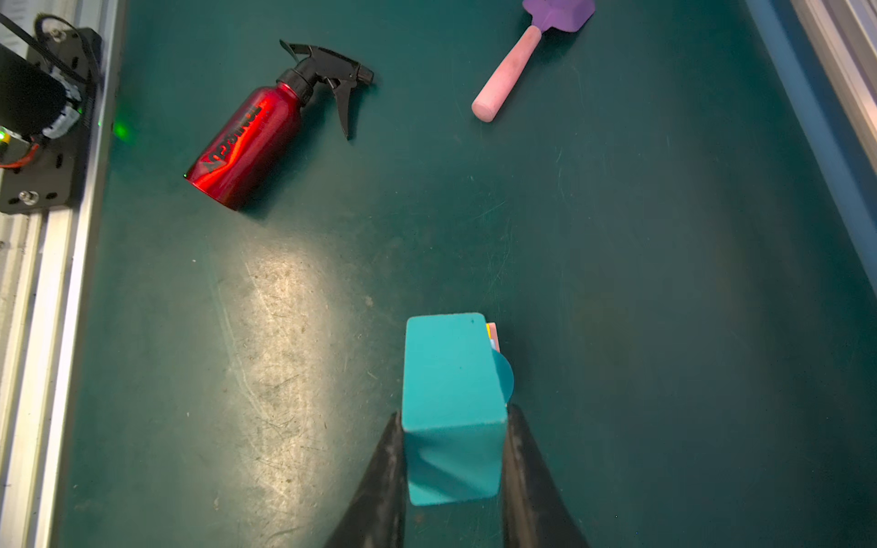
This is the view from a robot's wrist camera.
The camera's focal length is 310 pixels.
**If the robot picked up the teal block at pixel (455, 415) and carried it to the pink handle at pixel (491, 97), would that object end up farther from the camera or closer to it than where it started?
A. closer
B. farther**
B

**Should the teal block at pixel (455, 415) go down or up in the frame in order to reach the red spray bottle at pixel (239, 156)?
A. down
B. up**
B

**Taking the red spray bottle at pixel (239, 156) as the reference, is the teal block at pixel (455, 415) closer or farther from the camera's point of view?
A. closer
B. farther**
A

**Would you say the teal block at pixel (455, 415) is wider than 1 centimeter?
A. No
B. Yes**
B

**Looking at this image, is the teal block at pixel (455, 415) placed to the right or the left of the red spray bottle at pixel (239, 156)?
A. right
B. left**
A

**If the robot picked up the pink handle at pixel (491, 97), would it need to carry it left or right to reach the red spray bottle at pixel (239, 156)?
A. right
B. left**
B

